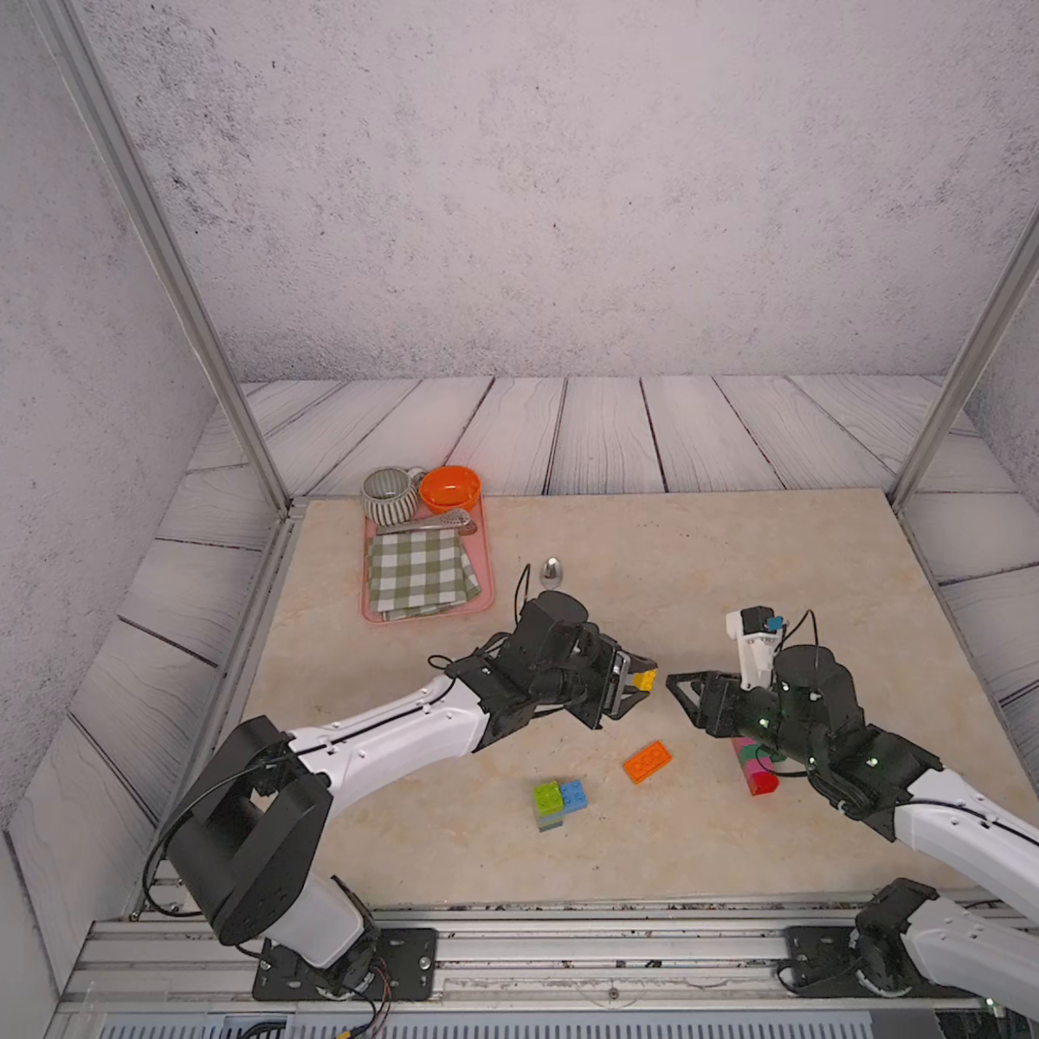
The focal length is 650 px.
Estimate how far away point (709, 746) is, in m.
0.922
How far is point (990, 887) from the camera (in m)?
0.510
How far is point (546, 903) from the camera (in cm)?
81.7
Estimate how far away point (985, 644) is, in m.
1.046
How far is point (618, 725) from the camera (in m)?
0.946
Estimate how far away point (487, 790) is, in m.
0.886
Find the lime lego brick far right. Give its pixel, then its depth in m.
(547, 796), 0.803 m
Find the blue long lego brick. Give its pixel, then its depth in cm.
(574, 793), 82.5 cm
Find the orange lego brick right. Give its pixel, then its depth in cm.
(647, 763), 90.2 cm
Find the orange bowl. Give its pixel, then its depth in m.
(447, 490), 1.206 m
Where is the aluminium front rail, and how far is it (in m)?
(701, 947), 0.769 m
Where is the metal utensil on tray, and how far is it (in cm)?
(458, 521), 113.9 cm
